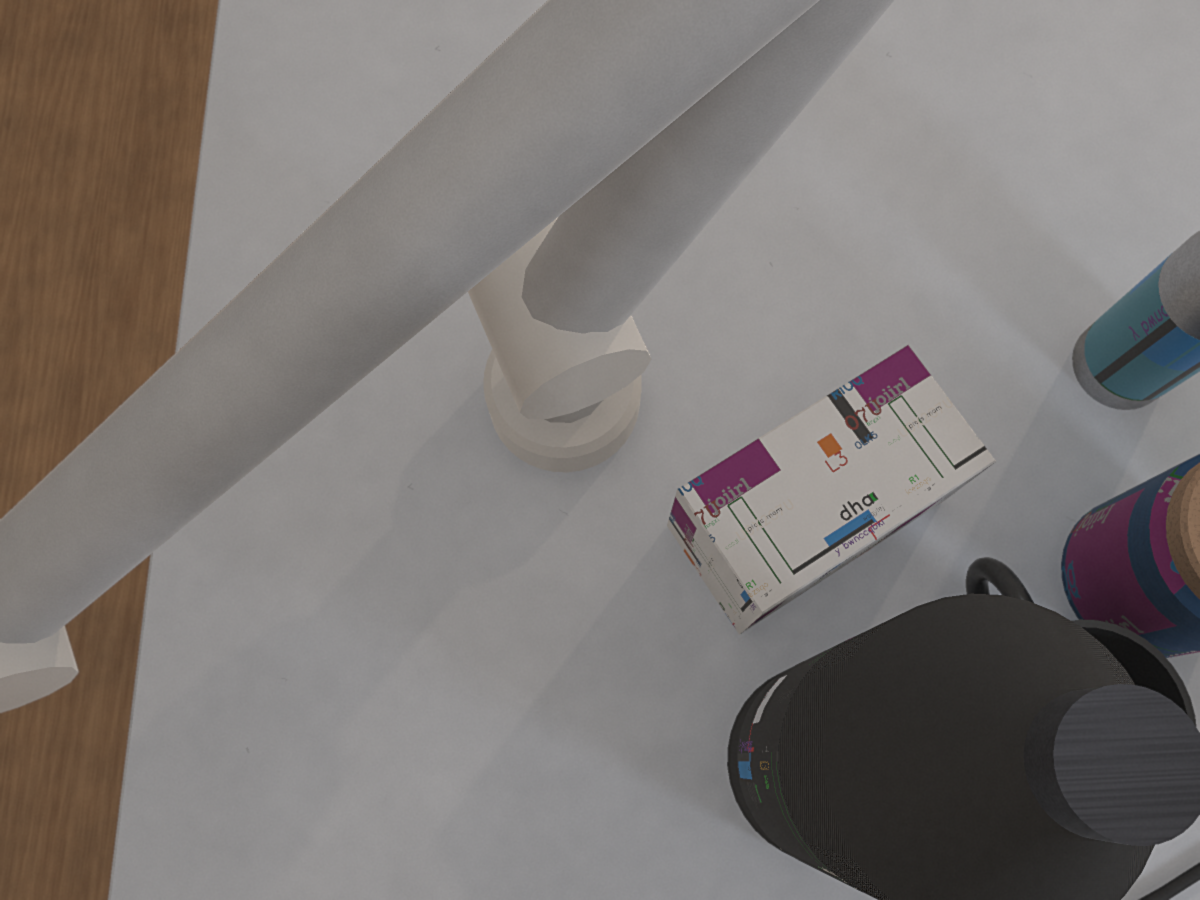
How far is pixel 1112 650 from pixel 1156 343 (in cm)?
13.5

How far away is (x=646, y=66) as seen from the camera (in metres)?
0.27

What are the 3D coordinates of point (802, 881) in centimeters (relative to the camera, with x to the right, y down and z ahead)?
(9.0, 19.3, 50.2)

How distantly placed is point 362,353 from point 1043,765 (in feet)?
0.69

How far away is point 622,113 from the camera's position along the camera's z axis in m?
0.28

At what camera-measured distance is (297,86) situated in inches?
24.01

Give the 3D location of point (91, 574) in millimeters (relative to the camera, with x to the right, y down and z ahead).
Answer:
(-176, 43, 390)

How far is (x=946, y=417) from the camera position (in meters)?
0.48

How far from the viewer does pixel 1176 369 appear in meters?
0.50

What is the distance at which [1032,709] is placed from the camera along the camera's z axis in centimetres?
23.8

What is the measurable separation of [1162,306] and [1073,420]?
3.69 inches

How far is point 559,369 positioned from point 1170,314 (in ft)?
0.86

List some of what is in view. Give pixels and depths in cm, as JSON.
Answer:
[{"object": "box", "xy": [824, 488], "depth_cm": 47.0}]

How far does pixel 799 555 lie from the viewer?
463 millimetres

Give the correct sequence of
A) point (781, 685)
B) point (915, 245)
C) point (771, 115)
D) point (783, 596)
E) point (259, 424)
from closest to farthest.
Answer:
point (771, 115) → point (259, 424) → point (781, 685) → point (783, 596) → point (915, 245)

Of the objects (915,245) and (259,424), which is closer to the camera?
(259,424)

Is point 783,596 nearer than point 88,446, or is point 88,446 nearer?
point 88,446

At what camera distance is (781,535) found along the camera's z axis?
0.47 metres
